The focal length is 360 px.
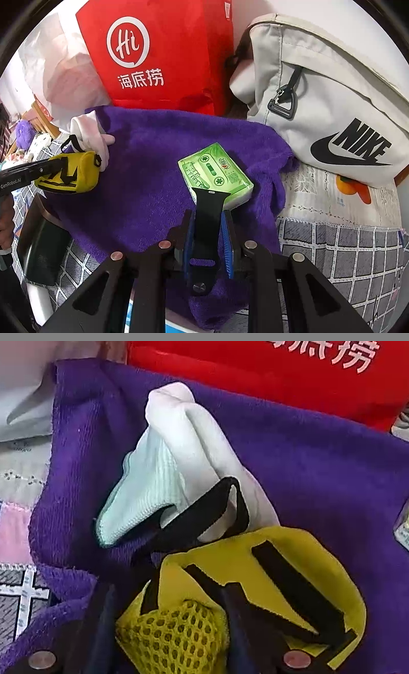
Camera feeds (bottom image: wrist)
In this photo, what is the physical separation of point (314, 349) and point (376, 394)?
69 millimetres

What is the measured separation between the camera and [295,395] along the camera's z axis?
0.789 feet

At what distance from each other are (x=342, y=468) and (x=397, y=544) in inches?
2.92

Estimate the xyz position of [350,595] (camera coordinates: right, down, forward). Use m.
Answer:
(0.067, 0.039, 0.148)

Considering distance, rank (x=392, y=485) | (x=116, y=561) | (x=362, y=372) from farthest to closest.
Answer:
(x=392, y=485), (x=362, y=372), (x=116, y=561)

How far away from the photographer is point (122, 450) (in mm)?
204

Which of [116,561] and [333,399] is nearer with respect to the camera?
[116,561]

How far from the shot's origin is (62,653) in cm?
7.7

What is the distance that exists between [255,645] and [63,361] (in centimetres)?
17.3

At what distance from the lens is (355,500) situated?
25.4 centimetres

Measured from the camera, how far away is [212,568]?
13.6 cm

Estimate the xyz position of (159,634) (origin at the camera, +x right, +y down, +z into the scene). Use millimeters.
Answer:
(-13, 39, 105)

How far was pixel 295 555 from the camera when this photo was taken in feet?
0.485

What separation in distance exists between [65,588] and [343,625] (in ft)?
0.380

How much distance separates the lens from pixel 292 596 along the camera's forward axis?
0.137 metres

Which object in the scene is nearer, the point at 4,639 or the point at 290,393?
the point at 4,639

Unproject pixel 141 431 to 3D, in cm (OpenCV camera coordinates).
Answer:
(-4.0, -4.8, 22.0)

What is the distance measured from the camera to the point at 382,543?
0.791 feet

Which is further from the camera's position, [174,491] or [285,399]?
[285,399]

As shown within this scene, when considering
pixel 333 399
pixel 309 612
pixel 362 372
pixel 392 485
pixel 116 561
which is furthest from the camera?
pixel 392 485

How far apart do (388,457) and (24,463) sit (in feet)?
0.896

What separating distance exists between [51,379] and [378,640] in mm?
253

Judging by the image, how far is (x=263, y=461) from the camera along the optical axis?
0.805ft
